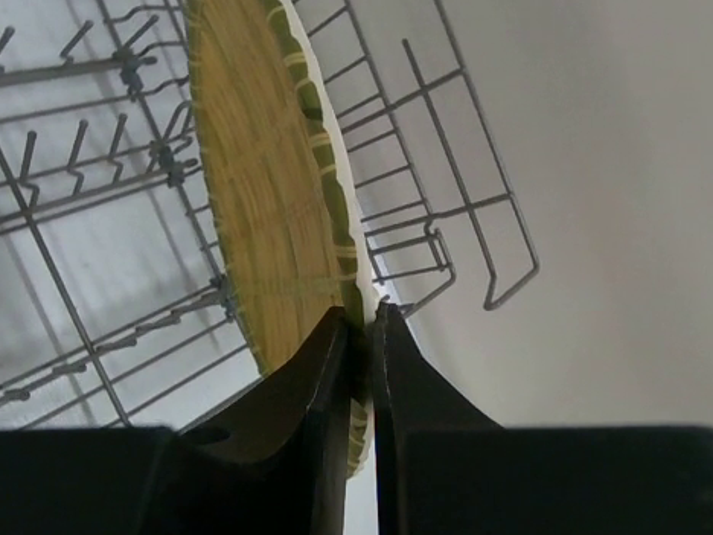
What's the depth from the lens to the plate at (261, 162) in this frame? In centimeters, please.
It's roughly 18.8 cm from the lens.

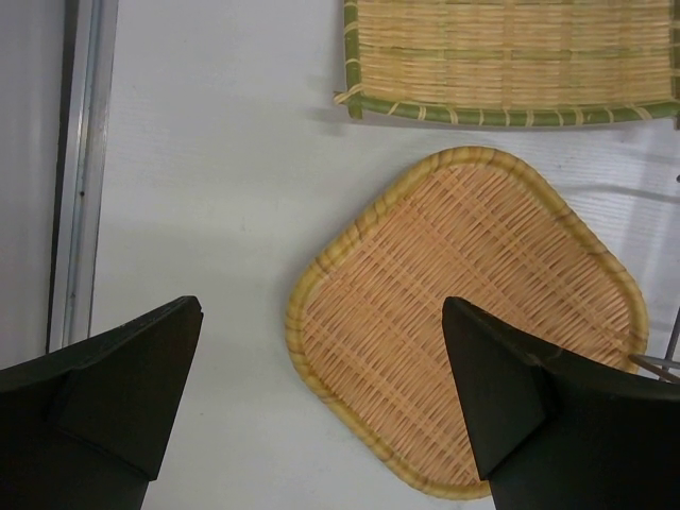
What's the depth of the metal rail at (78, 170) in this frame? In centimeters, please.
It's roughly 33.6 cm from the lens.

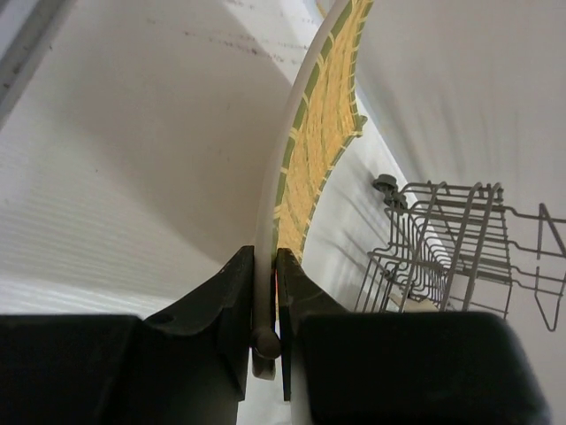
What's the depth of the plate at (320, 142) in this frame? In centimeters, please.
It's roughly 20.0 cm from the lens.

